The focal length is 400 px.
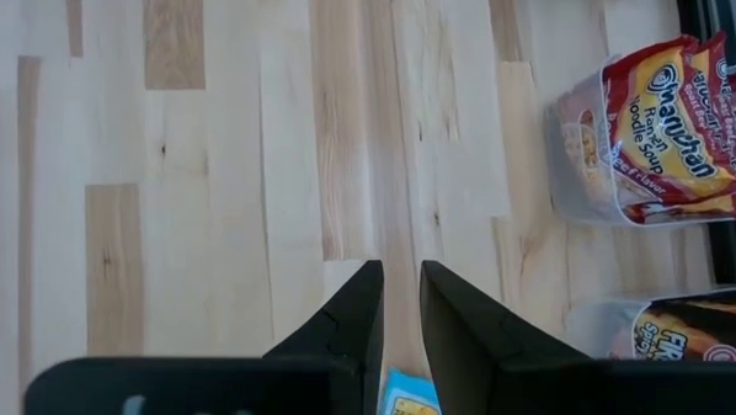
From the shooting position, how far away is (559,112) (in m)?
0.37

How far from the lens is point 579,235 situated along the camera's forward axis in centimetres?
38.2

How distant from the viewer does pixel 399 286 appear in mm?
339

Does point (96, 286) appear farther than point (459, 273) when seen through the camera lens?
No

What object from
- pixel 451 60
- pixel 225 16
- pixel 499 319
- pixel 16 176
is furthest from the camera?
pixel 451 60

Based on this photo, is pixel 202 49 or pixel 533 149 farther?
pixel 533 149

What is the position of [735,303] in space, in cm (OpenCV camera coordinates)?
(30.5, 8.0, 32.8)

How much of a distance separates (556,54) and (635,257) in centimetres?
21.7

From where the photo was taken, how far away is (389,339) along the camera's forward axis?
1.090 ft

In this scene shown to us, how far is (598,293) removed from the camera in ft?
1.24

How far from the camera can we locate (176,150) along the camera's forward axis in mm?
315

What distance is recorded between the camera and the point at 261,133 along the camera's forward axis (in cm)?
33.0

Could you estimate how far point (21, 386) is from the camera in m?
0.28

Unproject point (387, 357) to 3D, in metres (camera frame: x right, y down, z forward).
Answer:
(0.016, 0.125, 0.330)

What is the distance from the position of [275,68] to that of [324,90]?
0.148 ft

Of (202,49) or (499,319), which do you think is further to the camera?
(202,49)

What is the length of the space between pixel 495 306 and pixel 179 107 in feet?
1.04

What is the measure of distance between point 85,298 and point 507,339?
1.073ft

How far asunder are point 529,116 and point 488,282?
16.5 cm

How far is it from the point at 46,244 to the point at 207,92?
6.48 inches

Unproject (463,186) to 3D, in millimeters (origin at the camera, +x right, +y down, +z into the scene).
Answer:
(86, -19, 362)

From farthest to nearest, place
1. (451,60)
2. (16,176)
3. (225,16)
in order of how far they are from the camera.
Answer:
1. (451,60)
2. (225,16)
3. (16,176)

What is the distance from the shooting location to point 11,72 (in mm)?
297
